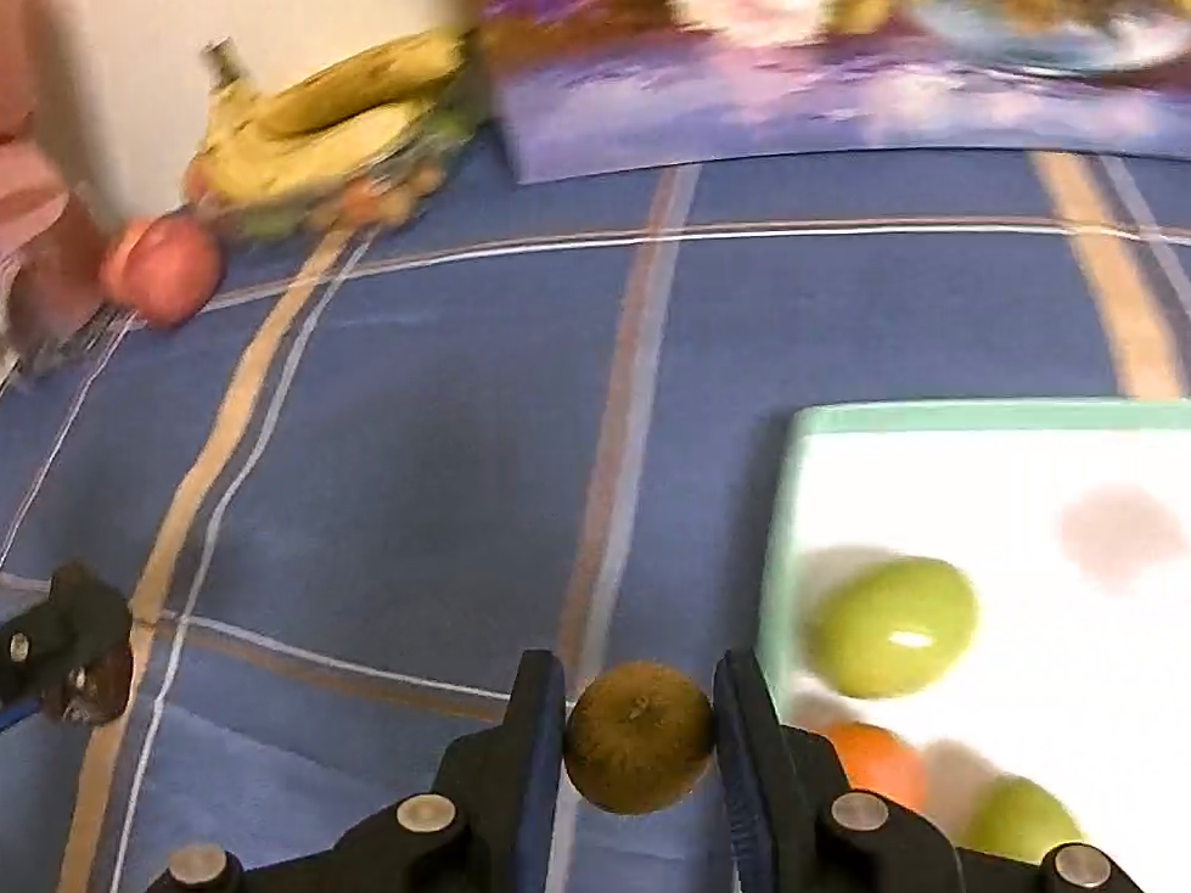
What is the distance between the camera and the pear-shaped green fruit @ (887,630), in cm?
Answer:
18.5 centimetres
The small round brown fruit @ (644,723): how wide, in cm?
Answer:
2.4 centimetres
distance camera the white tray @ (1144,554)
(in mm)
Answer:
204 millimetres
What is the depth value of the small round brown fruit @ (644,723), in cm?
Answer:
11.5 centimetres
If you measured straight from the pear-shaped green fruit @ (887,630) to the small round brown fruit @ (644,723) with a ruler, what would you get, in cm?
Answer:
9.6 centimetres
